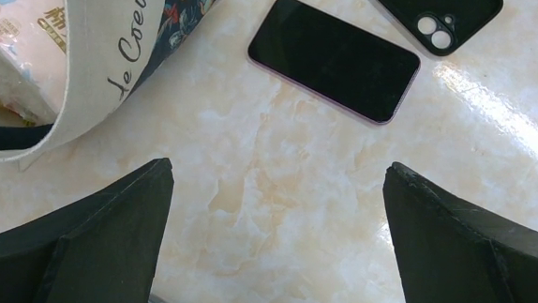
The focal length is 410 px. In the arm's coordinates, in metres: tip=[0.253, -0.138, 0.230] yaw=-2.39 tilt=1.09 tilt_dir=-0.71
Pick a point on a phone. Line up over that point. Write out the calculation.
Phone: pixel (335, 58)
Where the gripper would land: (324, 192)
Error right in the picture ≈ 0.014 m
Error up in the picture ≈ 0.119 m
Picture right, in the arm's axes = (cos(yaw), sin(yaw)) = (cos(-2.39), sin(-2.39)) = (-0.731, -0.683)
Picture up, in the arm's axes = (-sin(yaw), cos(yaw)) = (0.683, -0.731)
Move = error right × picture right + error up × picture up = 0.014 × (-0.731, -0.683) + 0.119 × (0.683, -0.731) = (0.071, -0.097) m
New position = tip + move = (0.253, -0.138) + (0.071, -0.097) = (0.324, -0.235) m
Distance to move = √(0.071² + (-0.097)²) = 0.120 m
Lined up to begin with (within 0.02 m)? 0.120 ≥ 0.02, so no
